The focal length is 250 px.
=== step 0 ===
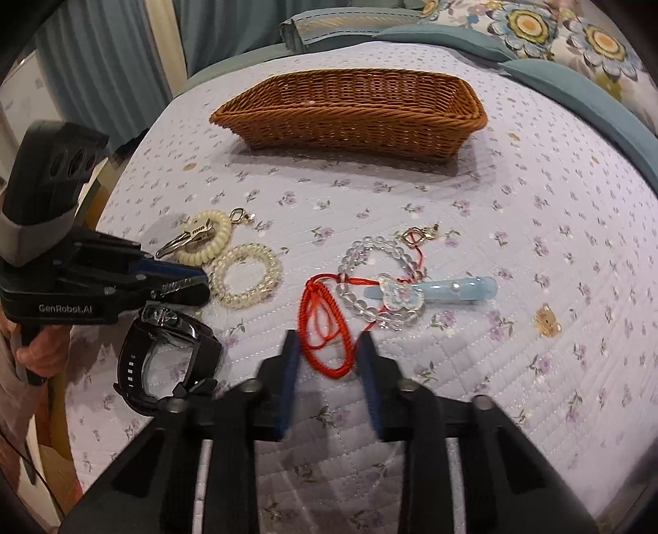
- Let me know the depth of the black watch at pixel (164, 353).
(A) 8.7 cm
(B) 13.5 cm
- (B) 13.5 cm
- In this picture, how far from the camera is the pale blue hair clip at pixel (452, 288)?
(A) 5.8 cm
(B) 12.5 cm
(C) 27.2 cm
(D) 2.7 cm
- (B) 12.5 cm
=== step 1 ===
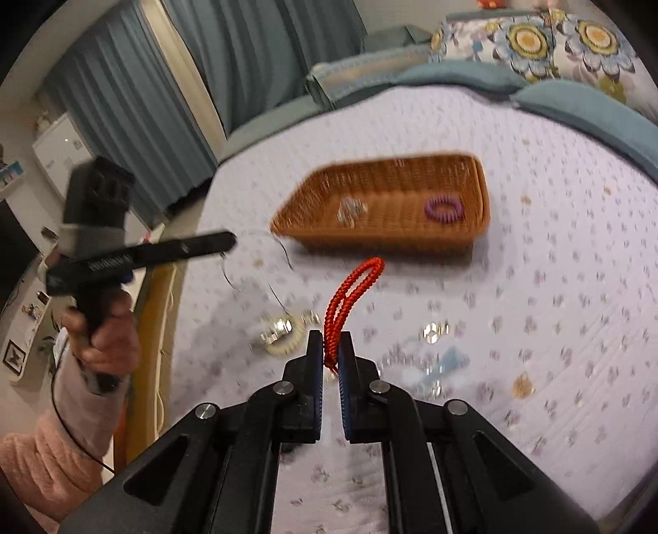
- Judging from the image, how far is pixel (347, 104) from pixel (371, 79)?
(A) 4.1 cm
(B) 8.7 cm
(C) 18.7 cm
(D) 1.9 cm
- (C) 18.7 cm
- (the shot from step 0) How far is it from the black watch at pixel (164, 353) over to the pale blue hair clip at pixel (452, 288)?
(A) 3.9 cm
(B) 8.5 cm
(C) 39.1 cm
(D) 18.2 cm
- (D) 18.2 cm
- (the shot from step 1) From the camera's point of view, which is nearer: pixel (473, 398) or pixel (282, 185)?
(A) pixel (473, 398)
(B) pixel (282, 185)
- (A) pixel (473, 398)
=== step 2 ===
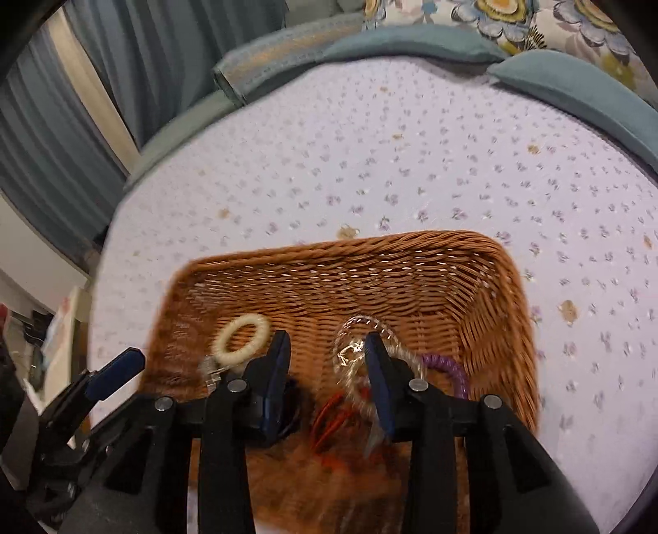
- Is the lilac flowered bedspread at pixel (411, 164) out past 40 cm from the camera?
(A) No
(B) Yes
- (A) No
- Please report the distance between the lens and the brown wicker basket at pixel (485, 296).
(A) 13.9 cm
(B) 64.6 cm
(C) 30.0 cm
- (A) 13.9 cm
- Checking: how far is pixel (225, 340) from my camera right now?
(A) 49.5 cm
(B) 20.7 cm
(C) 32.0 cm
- (B) 20.7 cm
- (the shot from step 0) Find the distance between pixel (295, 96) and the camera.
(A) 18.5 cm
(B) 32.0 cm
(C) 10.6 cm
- (B) 32.0 cm
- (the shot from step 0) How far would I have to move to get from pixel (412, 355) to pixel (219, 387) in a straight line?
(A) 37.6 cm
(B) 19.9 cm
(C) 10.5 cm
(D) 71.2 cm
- (C) 10.5 cm
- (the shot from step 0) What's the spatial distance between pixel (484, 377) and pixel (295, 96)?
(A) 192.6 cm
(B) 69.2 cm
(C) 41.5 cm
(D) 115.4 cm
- (C) 41.5 cm
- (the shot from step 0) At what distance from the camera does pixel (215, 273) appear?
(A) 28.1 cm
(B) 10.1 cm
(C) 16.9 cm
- (C) 16.9 cm
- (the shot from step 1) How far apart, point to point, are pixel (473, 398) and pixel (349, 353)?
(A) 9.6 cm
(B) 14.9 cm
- (B) 14.9 cm
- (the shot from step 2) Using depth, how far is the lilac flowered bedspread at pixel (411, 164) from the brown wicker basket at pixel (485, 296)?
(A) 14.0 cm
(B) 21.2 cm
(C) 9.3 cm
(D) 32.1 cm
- (B) 21.2 cm
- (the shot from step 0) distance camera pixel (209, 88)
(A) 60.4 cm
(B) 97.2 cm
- (A) 60.4 cm
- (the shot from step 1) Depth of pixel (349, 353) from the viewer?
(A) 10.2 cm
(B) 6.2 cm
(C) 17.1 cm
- (A) 10.2 cm
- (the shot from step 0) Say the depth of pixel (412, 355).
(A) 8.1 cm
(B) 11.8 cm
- (B) 11.8 cm
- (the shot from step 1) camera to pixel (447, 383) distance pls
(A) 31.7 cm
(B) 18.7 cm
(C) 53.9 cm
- (B) 18.7 cm
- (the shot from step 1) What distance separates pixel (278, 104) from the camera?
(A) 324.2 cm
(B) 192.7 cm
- (B) 192.7 cm
